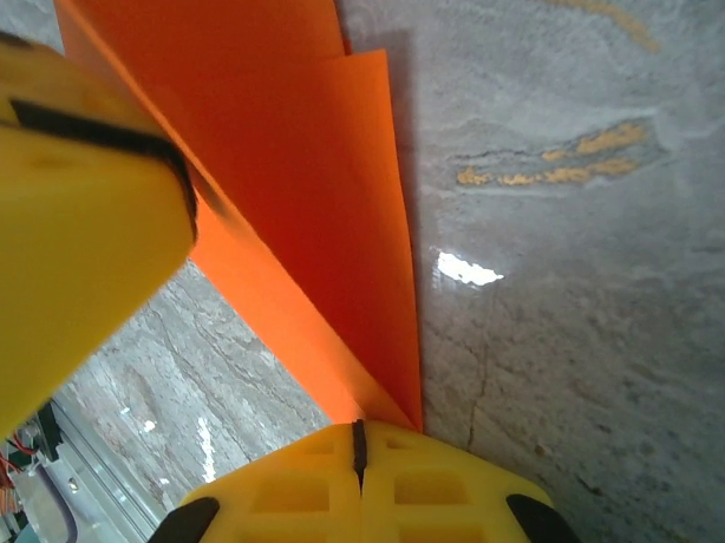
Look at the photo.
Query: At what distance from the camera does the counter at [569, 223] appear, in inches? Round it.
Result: 2
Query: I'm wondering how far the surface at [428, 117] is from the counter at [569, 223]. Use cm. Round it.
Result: 2
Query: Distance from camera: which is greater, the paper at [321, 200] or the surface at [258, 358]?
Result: surface at [258, 358]
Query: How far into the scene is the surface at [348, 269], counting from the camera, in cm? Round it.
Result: 7
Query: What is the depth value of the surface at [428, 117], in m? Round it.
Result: 0.06
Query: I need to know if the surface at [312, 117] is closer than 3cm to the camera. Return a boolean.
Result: False
